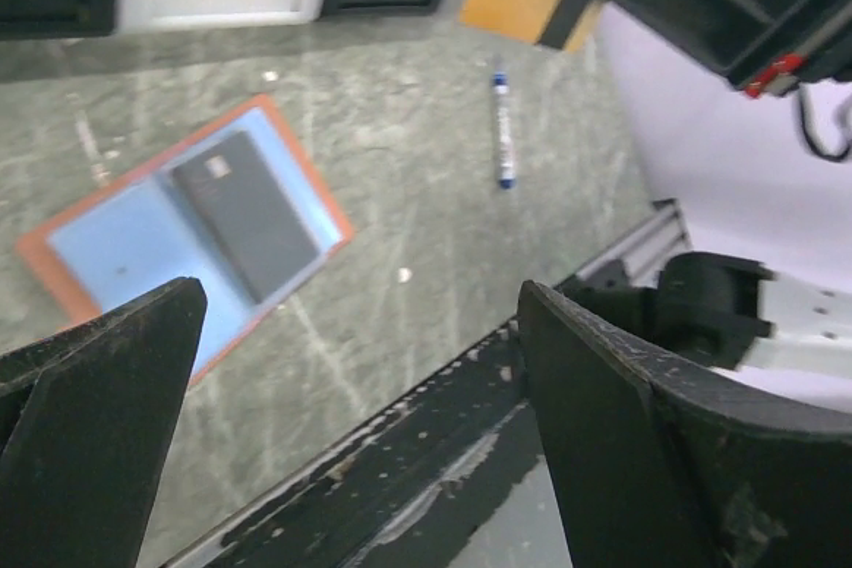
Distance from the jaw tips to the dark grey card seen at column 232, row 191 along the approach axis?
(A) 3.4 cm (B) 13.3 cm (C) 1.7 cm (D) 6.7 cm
(B)
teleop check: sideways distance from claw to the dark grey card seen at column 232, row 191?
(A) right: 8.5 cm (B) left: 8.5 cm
(B)
